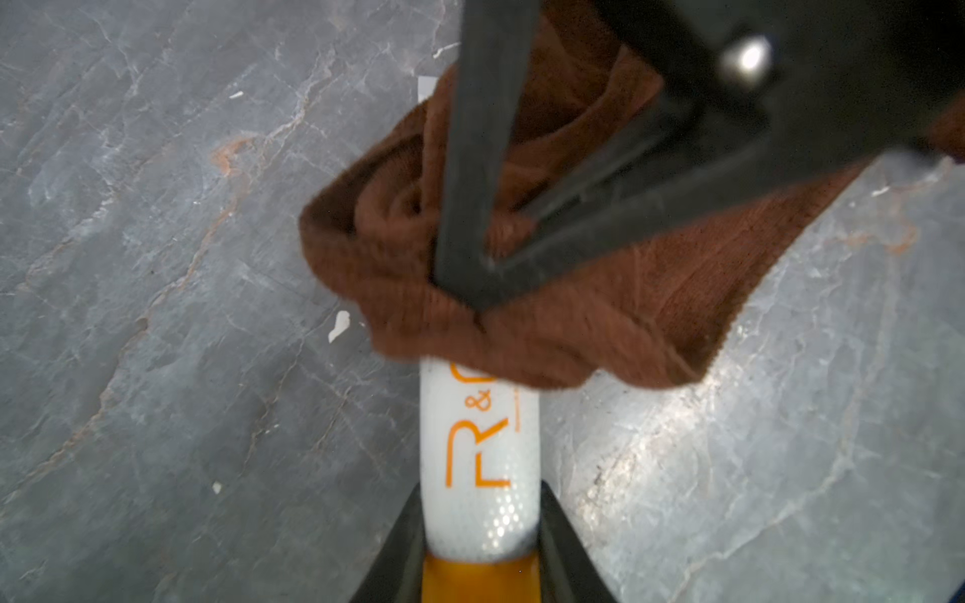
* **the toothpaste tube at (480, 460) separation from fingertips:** 2.8 centimeters
